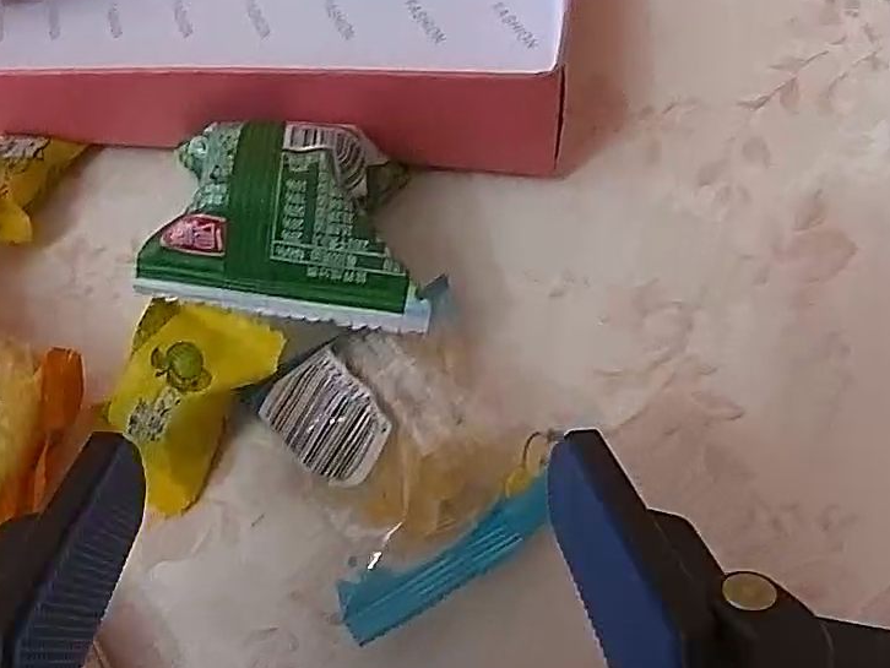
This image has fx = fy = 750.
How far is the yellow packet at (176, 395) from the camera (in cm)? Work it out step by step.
Actual span ≈ 2.3 cm
Edge pixels: (125, 364), (224, 424)
Apparent span = sqrt((224 - 125)^2 + (424 - 364)^2) = 116 px
Distance from the camera = focal length * actual span / apparent span = 750 * 2.3 / 116 = 14.9 cm
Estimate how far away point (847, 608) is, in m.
0.107
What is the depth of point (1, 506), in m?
0.137
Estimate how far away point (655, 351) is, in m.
0.148
